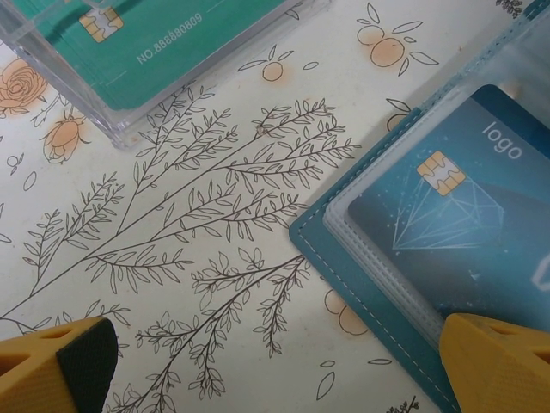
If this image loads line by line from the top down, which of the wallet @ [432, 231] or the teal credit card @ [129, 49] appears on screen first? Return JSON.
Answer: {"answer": "the teal credit card"}
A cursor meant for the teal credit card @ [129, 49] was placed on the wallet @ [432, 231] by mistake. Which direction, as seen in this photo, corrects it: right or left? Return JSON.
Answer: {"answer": "left"}
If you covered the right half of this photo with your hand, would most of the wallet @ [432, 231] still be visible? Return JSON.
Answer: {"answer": "no"}
